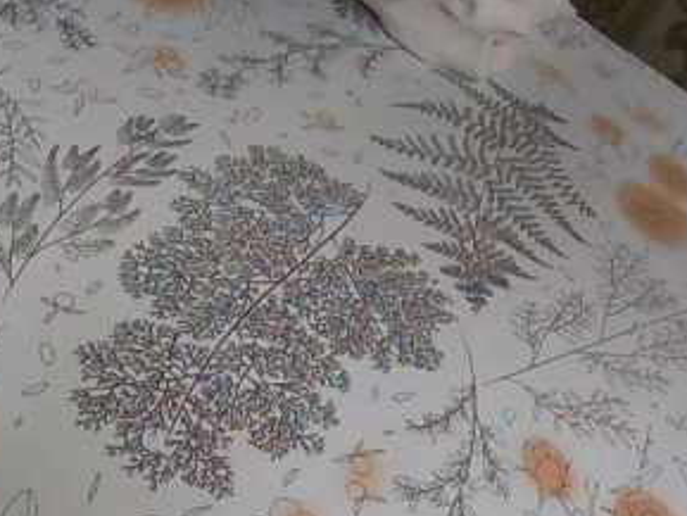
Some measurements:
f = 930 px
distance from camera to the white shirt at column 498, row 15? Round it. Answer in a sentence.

The camera's distance to the white shirt at column 498, row 15 comes out to 0.44 m.

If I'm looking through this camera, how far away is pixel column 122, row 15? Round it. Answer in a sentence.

The range from the camera to pixel column 122, row 15 is 0.37 m.

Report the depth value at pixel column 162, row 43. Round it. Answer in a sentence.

Relative to the camera, pixel column 162, row 43 sits at a depth of 0.37 m.

